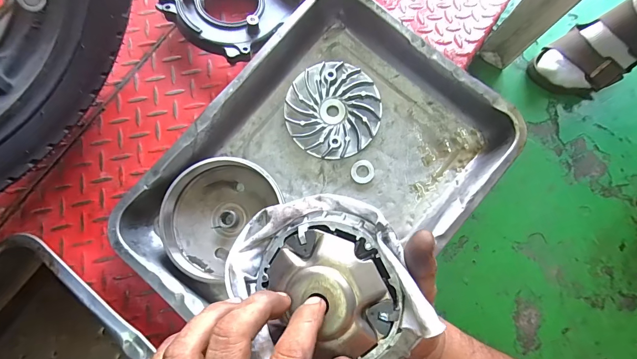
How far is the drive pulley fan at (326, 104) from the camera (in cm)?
39.5
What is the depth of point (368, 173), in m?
0.391
